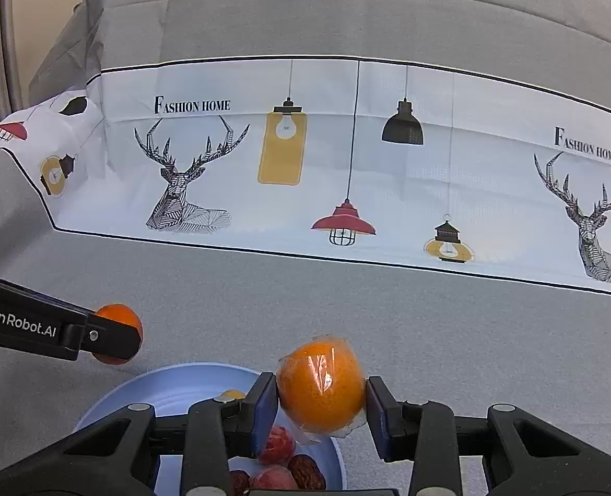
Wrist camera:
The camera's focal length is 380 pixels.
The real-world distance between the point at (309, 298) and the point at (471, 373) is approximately 18.1 centimetres.
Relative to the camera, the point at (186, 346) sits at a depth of 34.7 centimetres.
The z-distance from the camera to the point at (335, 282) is 43.0 centimetres.
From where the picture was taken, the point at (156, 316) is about 38.0 centimetres away.
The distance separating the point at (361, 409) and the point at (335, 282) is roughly 30.2 centimetres.
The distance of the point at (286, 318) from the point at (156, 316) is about 13.5 centimetres.
